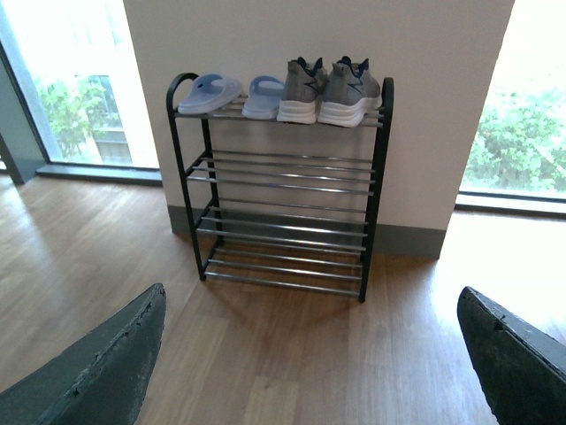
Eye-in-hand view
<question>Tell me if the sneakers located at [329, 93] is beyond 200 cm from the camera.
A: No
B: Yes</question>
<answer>A</answer>
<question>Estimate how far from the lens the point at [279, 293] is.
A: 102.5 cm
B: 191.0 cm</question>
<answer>A</answer>
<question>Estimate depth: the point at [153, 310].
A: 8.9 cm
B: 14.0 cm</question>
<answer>A</answer>
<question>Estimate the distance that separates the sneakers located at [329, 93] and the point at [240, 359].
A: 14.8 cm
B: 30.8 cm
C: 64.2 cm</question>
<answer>C</answer>
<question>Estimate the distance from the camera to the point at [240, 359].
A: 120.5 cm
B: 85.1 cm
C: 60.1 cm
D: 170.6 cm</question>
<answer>B</answer>
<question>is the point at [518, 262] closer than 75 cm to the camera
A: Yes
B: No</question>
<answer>B</answer>
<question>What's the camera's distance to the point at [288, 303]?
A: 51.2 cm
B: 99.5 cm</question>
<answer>B</answer>
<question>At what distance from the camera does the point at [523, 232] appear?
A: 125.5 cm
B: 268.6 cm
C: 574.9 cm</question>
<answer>A</answer>
